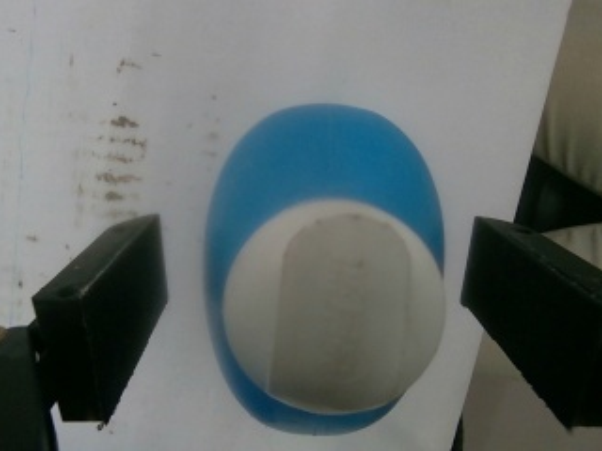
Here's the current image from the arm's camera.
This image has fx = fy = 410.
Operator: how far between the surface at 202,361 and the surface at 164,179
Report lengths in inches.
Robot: 4.7 in
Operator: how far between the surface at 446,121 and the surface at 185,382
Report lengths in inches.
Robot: 9.0 in
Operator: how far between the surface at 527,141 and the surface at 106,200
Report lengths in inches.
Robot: 9.9 in
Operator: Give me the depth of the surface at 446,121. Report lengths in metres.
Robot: 0.240 m
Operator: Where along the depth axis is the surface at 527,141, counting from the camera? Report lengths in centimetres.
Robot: 24.2 cm
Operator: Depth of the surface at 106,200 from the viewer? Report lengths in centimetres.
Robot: 24.3 cm
